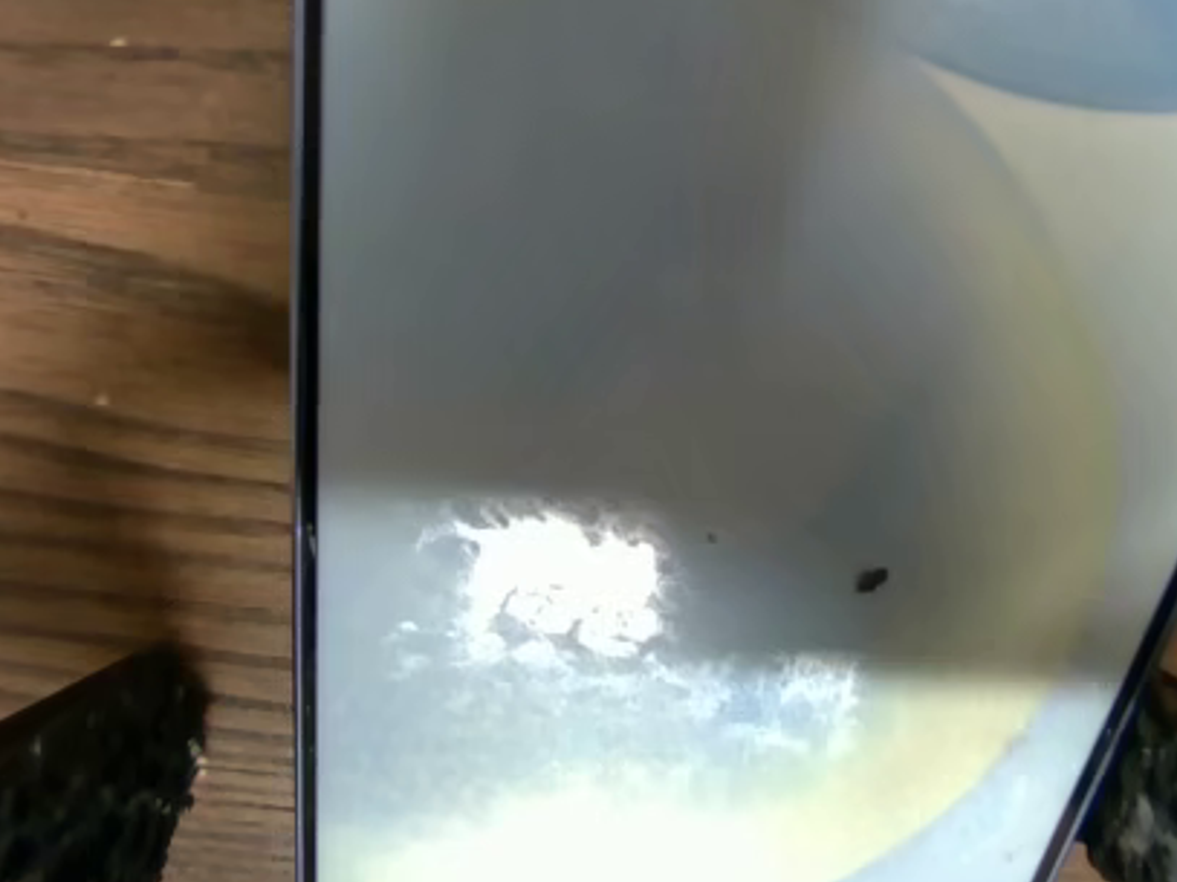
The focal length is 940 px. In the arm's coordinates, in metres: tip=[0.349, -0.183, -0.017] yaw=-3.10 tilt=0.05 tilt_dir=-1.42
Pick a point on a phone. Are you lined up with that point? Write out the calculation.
Phone: pixel (845, 157)
Spot straight below the gripper: (634, 705)
Gap right in the picture: about 0.015 m
Gap up in the picture: about 0.056 m
Picture right, in the arm's axes = (cos(yaw), sin(yaw)) = (cos(-3.10), sin(-3.10)) = (-0.999, -0.042)
Picture up, in the arm's axes = (-sin(yaw), cos(yaw)) = (0.042, -0.999)
Move = gap right * picture right + gap up * picture up = 0.015 * (-0.999, -0.042) + 0.056 * (0.042, -0.999) = (-0.013, -0.057) m
Goal = tip + move = (0.349, -0.183) + (-0.013, -0.057) = (0.336, -0.240) m
Distance to move = sqrt((-0.013)^2 + (-0.057)^2) = 0.058 m
Lined up (within 0.02 m)? 0.058 >= 0.02, so no
